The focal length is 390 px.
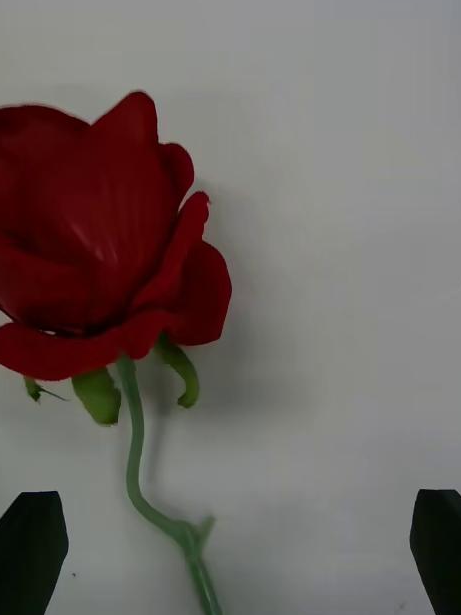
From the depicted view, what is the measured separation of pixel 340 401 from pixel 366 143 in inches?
3.86

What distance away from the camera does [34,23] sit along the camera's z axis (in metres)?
0.156

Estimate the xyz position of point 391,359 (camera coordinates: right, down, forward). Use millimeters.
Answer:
(59, 19, 144)

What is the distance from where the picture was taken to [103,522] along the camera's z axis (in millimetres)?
143

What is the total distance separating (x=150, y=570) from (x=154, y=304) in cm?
10.6

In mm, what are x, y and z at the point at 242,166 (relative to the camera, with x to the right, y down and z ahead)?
(5, -54, 150)

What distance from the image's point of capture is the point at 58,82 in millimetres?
154

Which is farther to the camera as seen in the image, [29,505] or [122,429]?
[122,429]

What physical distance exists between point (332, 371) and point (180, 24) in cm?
14.8

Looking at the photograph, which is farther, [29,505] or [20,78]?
[20,78]

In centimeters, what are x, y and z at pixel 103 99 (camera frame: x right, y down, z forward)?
(-5.0, -8.2, 15.3)

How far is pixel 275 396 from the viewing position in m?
0.144

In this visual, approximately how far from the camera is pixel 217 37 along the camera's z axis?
154mm

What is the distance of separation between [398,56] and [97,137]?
126 mm

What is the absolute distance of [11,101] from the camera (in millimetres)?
154

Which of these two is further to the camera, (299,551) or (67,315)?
(299,551)

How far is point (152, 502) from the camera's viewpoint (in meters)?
0.143

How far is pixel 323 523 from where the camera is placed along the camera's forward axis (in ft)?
0.462

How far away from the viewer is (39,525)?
0.282 feet

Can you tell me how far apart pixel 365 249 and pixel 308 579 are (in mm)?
122

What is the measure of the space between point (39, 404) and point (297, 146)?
5.44 inches
